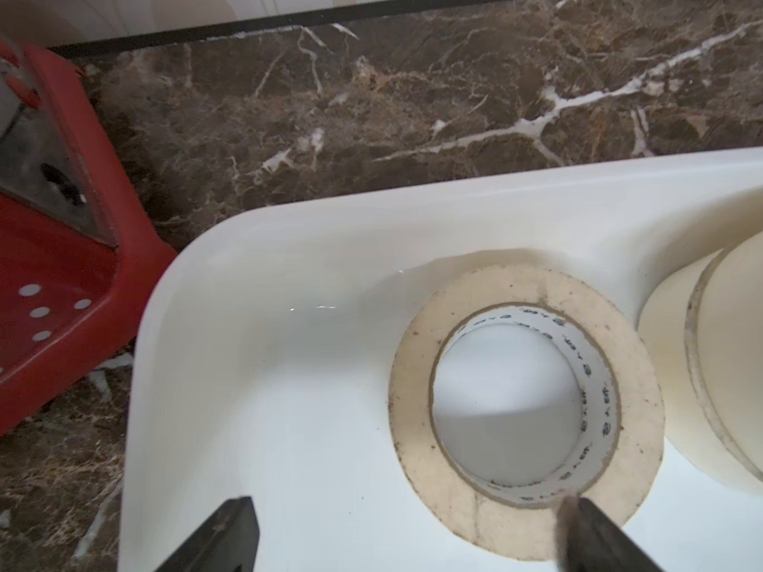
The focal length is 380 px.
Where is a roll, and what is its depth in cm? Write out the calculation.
Pixel: (497, 514)
Edges: (402, 466), (646, 350)
Size in pixels = sqrt((646 - 402)^2 + (466 - 350)^2) = 270 px
True size ≈ 11.4 cm
Distance from the camera = focal length * true size / size in pixels = 380 * 11.4 / 270 = 16.0 cm
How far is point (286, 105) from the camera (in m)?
0.243
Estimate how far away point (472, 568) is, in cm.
18.1
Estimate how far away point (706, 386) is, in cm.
15.7
